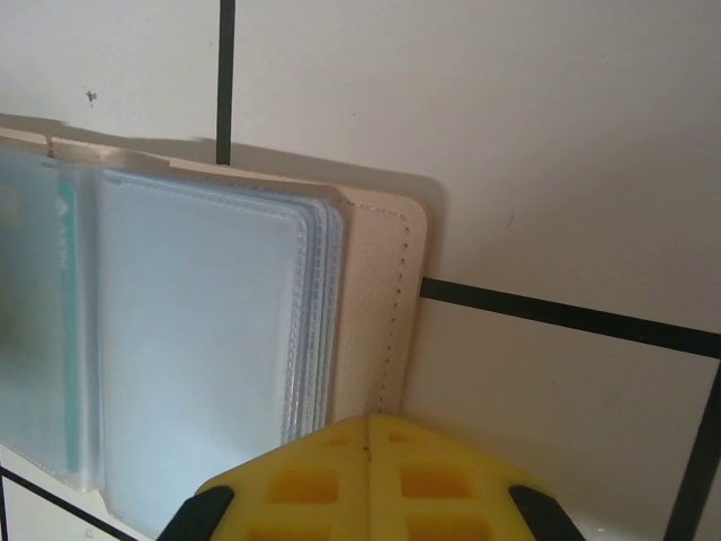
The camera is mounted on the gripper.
- the spot at x=683, y=366 camera depth: 7.1 centimeters
- extra camera distance the spot at x=30, y=182 compared to the spot at x=666, y=166: 4.6 centimeters
- the spot at x=629, y=369–the spot at x=683, y=366 distance: 0.8 centimeters
- distance from camera to the spot at x=563, y=451: 8.1 centimeters
- the spot at x=514, y=411 to the spot at x=30, y=182 dist: 12.7 centimeters
